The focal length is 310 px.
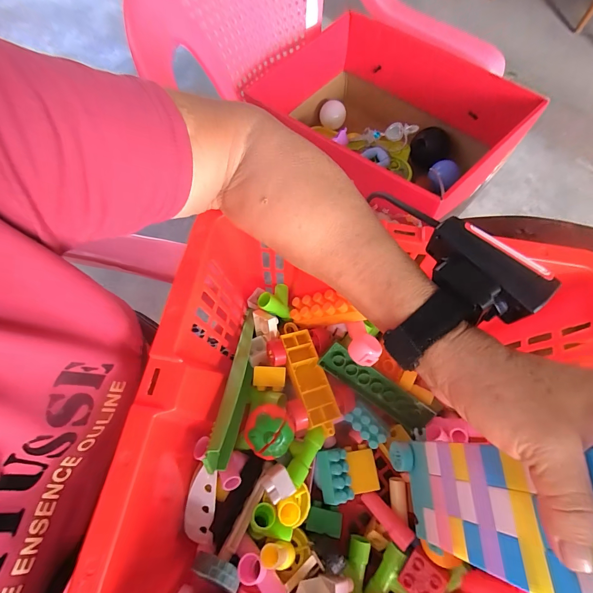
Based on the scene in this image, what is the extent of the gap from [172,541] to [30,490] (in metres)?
0.115

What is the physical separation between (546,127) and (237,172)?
1.506 metres

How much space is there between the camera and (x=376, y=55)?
593 mm

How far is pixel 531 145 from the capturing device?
1164 mm

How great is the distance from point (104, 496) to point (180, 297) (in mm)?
134

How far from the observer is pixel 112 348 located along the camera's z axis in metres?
0.237

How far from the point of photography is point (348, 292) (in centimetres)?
21.5

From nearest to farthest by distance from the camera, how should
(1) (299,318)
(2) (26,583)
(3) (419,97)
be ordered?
(2) (26,583), (1) (299,318), (3) (419,97)

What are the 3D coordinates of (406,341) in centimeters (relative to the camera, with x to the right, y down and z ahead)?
(6.5, 2.7, 18.7)

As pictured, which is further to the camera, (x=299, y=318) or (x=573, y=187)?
(x=573, y=187)

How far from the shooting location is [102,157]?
169 mm

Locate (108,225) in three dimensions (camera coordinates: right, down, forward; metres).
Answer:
(-0.118, -0.044, 0.197)

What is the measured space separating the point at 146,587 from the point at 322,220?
0.926ft

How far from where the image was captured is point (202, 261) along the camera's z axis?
0.258 meters

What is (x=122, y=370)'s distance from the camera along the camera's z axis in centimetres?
24.5

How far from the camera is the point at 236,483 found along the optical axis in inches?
10.56

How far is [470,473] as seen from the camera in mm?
210

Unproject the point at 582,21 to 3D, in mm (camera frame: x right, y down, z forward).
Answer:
(1215, -1167, 1338)

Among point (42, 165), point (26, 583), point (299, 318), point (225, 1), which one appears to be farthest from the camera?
point (225, 1)

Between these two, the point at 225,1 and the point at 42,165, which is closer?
the point at 42,165

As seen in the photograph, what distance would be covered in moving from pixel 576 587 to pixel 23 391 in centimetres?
30.3

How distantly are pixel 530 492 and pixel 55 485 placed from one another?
30.5 centimetres

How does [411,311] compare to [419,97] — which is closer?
[411,311]
